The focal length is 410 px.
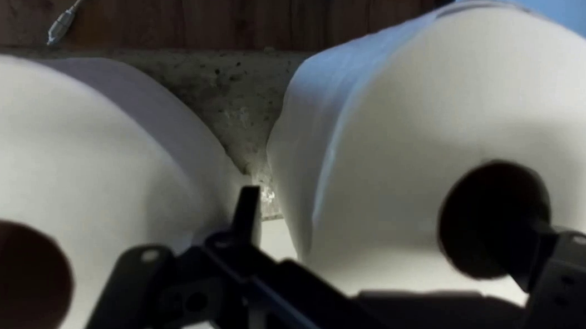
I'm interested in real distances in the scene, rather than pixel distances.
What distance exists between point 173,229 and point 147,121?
34mm

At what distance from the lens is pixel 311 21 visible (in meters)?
1.066

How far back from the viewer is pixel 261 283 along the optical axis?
0.299 ft

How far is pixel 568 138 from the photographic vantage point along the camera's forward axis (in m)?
0.135

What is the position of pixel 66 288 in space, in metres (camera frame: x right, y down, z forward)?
(-0.071, 0.039, 0.128)

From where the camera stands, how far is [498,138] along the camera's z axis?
5.18 inches

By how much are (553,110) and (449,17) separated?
1.87 inches

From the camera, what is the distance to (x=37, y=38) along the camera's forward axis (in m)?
1.005

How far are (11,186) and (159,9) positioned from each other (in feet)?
3.343

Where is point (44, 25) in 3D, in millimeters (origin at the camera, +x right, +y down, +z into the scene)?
(-614, -343, 999)

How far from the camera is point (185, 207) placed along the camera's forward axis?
12.3 cm

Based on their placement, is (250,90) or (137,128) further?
(250,90)

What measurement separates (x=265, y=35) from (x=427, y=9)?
44.5 cm

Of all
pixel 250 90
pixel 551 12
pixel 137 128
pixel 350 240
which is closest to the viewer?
pixel 137 128

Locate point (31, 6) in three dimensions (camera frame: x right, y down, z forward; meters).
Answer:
(-0.636, -0.386, 0.986)

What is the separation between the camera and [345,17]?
107.4cm

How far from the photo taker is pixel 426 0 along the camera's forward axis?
42.80 inches

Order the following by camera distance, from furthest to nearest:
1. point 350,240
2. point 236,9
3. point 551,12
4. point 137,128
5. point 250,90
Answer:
point 236,9 → point 551,12 → point 250,90 → point 350,240 → point 137,128

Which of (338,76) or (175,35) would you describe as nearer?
(338,76)

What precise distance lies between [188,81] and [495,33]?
0.157 meters

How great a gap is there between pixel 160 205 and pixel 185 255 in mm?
17

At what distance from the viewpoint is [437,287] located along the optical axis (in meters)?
0.145

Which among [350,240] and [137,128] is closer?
[137,128]
